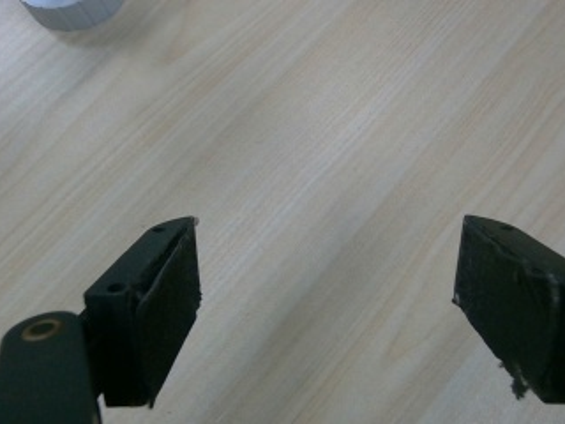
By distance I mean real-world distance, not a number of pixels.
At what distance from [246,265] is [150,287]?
9.3 cm

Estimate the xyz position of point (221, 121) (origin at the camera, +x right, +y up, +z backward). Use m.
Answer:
(-0.030, 0.045, -0.189)

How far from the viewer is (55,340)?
0.211ft

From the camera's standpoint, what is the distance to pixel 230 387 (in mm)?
153

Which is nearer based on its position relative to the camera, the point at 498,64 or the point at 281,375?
the point at 281,375

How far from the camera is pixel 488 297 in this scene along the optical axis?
0.09m

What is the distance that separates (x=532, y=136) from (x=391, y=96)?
68mm

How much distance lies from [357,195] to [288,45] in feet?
0.29

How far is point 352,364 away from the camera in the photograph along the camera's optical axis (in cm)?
15.1

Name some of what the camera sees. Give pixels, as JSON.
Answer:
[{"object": "stand", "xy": [71, 9]}]

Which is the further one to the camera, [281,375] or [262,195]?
[262,195]

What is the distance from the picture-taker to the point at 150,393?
73 millimetres

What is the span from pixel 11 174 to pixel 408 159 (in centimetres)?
19.0

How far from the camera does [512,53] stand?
0.612 ft

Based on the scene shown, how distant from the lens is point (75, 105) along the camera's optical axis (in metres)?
0.20

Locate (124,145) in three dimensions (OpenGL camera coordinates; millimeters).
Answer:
(-77, 32, -190)

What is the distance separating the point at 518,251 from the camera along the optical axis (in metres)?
0.08

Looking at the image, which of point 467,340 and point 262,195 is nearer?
point 467,340
